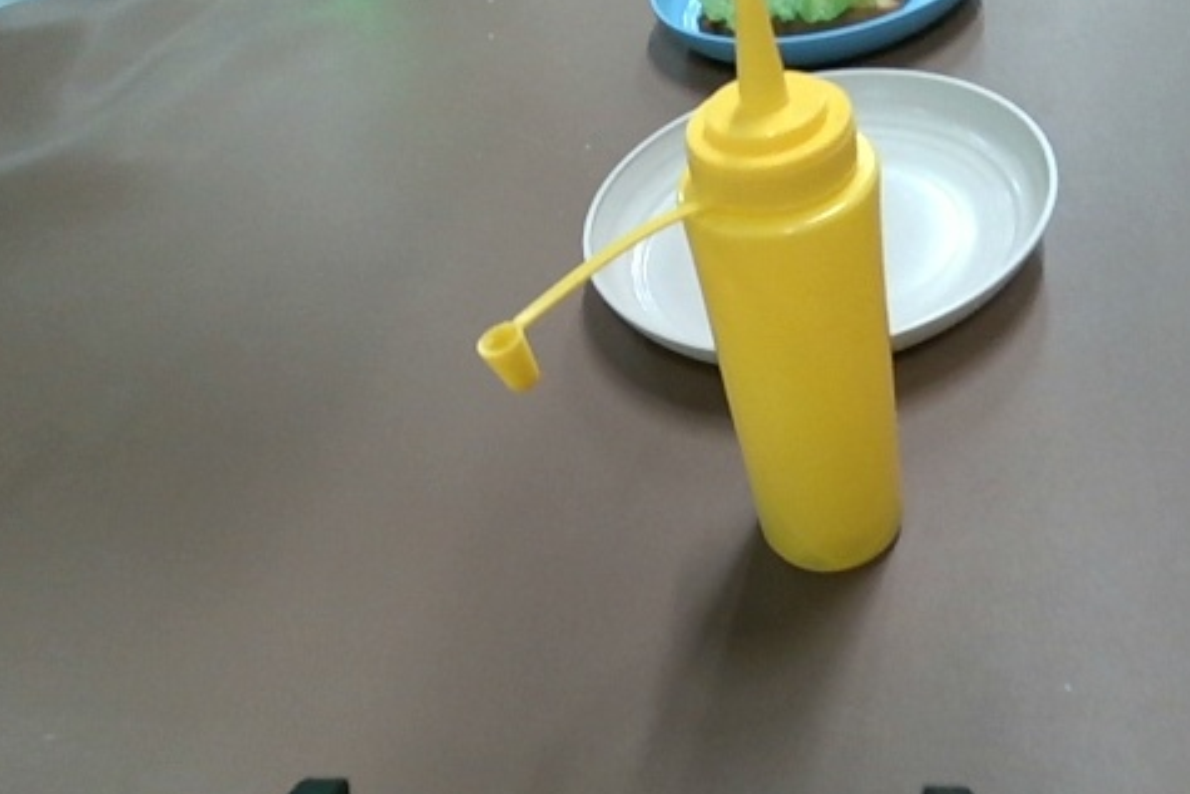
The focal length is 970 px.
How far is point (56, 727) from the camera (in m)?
0.337
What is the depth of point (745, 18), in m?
0.197
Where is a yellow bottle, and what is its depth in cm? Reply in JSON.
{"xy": [785, 181], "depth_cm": 20.6}
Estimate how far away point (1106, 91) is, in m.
0.460
